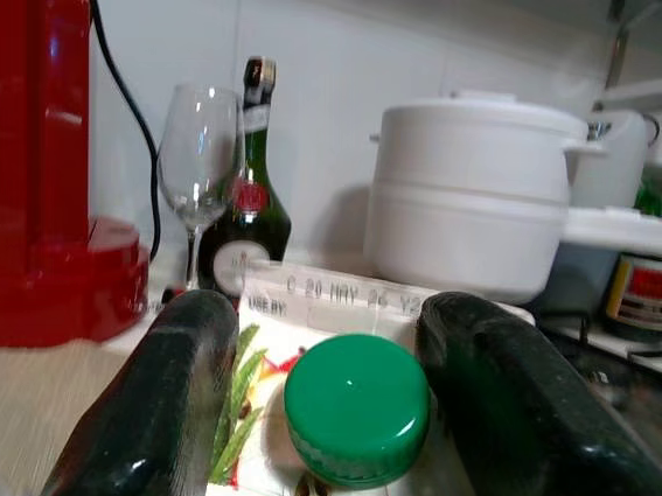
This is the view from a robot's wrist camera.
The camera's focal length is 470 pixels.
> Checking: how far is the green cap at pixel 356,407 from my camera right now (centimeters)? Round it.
8 centimetres
